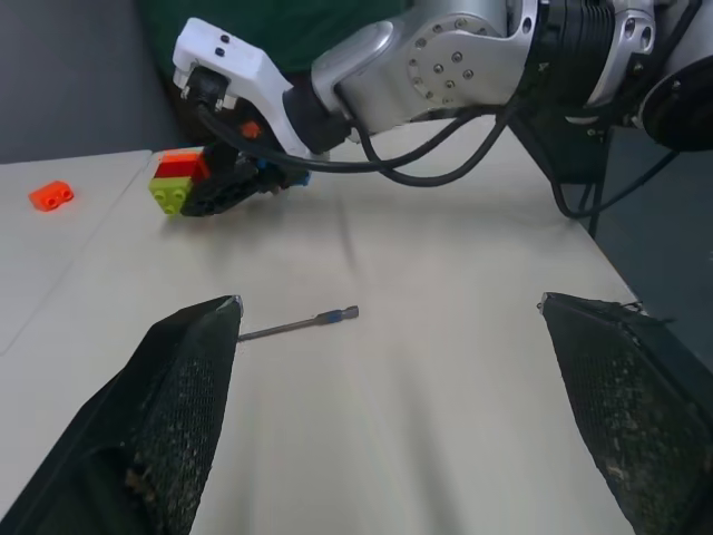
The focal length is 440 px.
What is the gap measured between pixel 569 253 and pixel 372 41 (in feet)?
0.654

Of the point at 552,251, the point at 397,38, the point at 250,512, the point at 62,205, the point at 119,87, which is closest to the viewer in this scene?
the point at 250,512

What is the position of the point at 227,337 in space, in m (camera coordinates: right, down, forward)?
(-0.027, 0.014, 0.094)

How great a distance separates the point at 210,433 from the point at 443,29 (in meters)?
0.240

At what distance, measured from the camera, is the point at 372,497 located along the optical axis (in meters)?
0.201

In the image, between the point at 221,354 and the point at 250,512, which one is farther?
the point at 250,512

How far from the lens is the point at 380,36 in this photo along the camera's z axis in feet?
0.866

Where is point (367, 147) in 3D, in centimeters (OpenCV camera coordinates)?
(0.8, -8.6, 30.9)

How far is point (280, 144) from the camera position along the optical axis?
0.987 ft

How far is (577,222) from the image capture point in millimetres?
339

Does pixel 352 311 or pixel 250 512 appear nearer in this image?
pixel 250 512

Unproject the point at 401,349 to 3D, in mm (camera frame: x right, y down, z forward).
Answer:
(27, 47, 264)

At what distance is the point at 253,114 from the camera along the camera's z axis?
0.963ft

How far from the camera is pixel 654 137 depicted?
10.21 inches

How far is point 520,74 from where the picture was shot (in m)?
0.253

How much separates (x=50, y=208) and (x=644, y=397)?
0.555m

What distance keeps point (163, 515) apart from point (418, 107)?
0.880 feet

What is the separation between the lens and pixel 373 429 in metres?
0.226

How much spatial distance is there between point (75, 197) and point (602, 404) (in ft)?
1.822

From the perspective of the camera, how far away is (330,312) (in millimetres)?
290

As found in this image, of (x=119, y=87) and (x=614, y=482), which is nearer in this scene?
(x=614, y=482)

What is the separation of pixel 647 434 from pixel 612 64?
0.250 m

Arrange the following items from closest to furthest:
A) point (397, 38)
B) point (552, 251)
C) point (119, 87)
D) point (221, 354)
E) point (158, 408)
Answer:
point (158, 408), point (221, 354), point (397, 38), point (552, 251), point (119, 87)
